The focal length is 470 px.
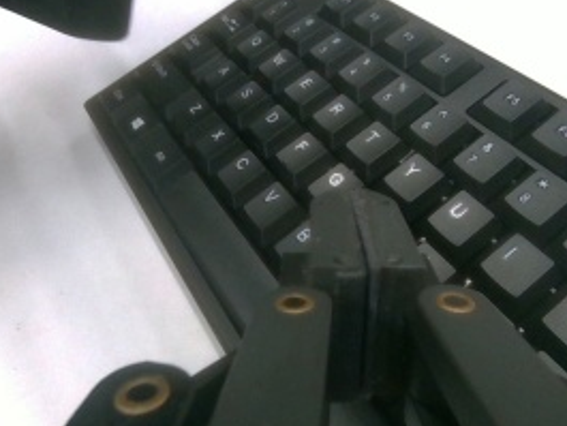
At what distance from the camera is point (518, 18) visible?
189mm

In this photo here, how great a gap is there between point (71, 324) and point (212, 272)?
0.06 meters

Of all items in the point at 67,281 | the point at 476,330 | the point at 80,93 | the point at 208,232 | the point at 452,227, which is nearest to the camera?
the point at 476,330

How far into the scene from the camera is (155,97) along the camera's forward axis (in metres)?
0.19

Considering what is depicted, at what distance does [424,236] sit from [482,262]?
0.70 inches

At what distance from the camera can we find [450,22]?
19.8cm

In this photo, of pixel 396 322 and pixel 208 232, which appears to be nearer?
pixel 396 322

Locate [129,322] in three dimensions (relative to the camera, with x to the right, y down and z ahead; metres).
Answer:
(-0.052, 0.037, 0.162)

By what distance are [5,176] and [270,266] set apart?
0.497ft

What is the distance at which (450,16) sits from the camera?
0.658ft

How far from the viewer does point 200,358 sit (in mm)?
148

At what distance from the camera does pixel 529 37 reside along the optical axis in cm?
18.2

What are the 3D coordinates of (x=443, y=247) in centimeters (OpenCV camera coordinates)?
(4.4, 0.9, 12.6)

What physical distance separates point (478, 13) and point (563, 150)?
0.10m

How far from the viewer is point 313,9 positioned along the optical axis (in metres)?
0.20

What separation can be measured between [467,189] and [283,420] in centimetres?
10.4

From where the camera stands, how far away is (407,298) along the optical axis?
0.240 ft

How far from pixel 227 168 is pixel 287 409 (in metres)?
0.12

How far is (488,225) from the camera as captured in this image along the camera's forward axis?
122mm

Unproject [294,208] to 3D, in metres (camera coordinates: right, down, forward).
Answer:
(0.003, -0.001, 0.144)

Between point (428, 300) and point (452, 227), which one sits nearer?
point (428, 300)

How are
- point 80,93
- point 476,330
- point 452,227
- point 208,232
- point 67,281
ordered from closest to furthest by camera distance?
point 476,330 → point 452,227 → point 208,232 → point 67,281 → point 80,93
